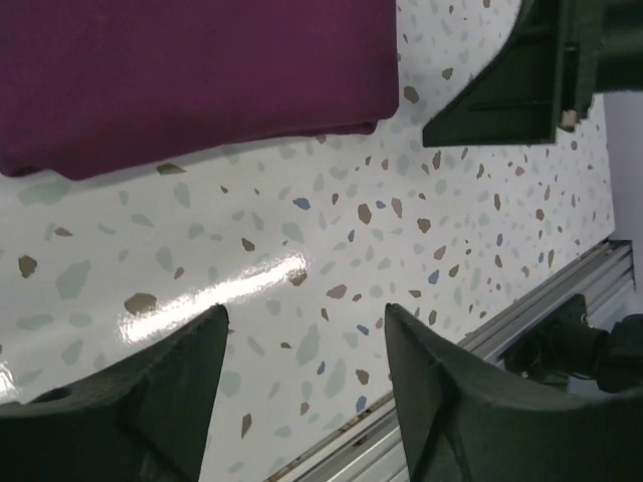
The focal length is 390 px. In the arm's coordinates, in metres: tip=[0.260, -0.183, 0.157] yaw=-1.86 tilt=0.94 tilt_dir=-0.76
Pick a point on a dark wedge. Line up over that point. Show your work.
Dark wedge: pixel (502, 80)
Going straight down, the gripper lands at: (201, 272)
Gap right in the picture: about 0.145 m
Gap up in the picture: about 0.120 m
Picture right, in the arm's axes = (cos(yaw), sin(yaw)) = (cos(-1.86), sin(-1.86)) = (-0.285, -0.958)
Picture up, in the arm's axes = (-sin(yaw), cos(yaw)) = (0.958, -0.285)
Move = gap right * picture right + gap up * picture up = 0.145 * (-0.285, -0.958) + 0.120 * (0.958, -0.285) = (0.074, -0.173) m
Target = tip + move = (0.260, -0.183) + (0.074, -0.173) = (0.334, -0.356) m
Length of the move = sqrt(0.074^2 + (-0.173)^2) = 0.188 m
Already lined up (within 0.02 m)? 0.188 >= 0.02, so no
